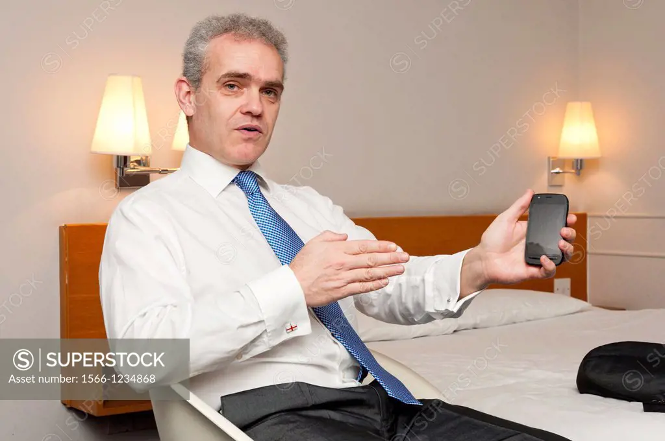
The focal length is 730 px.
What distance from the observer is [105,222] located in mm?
2635

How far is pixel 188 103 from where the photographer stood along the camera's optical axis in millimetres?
1604

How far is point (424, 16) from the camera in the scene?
11.5ft

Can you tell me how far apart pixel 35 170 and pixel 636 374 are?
1.99 m

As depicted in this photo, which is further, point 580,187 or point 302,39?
point 580,187

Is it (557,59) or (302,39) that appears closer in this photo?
(302,39)

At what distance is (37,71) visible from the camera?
2.49 meters

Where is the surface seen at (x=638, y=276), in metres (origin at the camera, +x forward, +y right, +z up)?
(3.94, 1.66, -0.30)

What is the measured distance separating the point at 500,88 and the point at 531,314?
1.34 meters

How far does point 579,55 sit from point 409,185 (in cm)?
153

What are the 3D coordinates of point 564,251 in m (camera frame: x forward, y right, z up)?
(1.28, 0.41, -0.05)

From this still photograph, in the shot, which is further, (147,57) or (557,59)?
(557,59)

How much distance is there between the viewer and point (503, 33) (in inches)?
152

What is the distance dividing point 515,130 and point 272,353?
2875 mm

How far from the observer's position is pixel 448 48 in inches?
143

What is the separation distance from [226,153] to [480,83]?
2.50m

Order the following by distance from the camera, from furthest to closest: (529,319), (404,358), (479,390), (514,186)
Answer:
(514,186), (529,319), (404,358), (479,390)

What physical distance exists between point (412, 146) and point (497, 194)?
24.6 inches

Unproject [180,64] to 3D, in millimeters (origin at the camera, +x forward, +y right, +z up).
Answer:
(2801, -587, 602)

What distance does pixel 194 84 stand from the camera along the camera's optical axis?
1.58 metres

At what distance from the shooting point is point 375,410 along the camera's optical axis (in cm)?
133

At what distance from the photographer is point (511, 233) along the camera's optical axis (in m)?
1.37

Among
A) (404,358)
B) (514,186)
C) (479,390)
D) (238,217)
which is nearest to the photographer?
(238,217)
